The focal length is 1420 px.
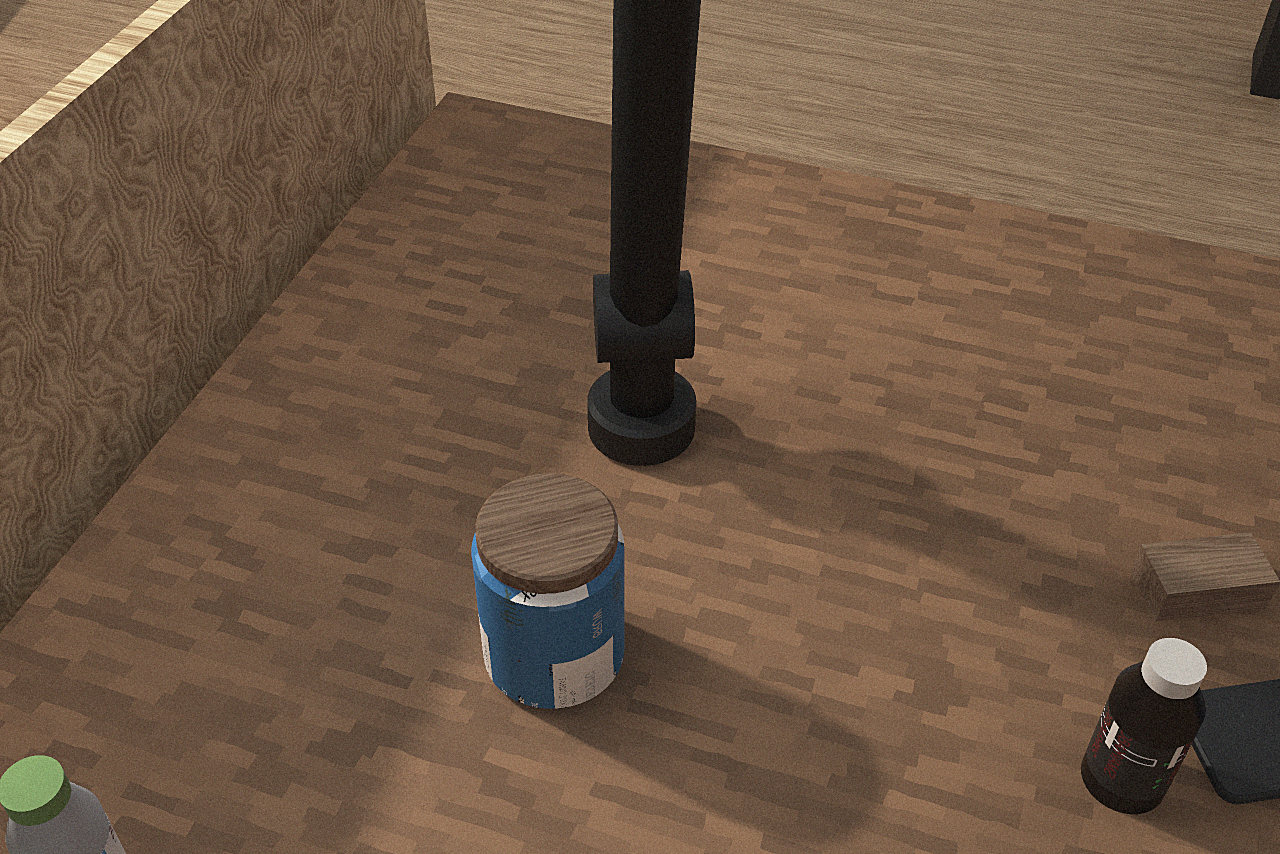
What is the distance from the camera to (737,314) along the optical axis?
1112mm

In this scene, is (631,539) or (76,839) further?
(631,539)

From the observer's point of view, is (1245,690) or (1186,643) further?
(1245,690)

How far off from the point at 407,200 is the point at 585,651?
1.779 ft

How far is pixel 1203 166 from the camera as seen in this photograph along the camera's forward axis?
8.761ft

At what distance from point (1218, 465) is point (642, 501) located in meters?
0.41

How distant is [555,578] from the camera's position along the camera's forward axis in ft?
2.51

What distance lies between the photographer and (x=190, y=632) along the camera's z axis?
890 mm

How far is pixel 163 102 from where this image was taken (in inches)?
37.53

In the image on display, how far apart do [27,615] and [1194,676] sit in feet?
2.28

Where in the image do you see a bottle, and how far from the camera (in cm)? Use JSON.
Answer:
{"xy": [1146, 728], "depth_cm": 75.1}

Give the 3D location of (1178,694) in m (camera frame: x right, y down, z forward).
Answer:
(0.280, 0.139, 0.737)

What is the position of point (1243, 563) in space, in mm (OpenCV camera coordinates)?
(384, 87, 901)

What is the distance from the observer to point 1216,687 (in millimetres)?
867

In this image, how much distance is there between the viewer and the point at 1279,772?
81.6cm

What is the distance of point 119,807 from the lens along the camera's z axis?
80.3 cm

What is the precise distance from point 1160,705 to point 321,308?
2.244ft
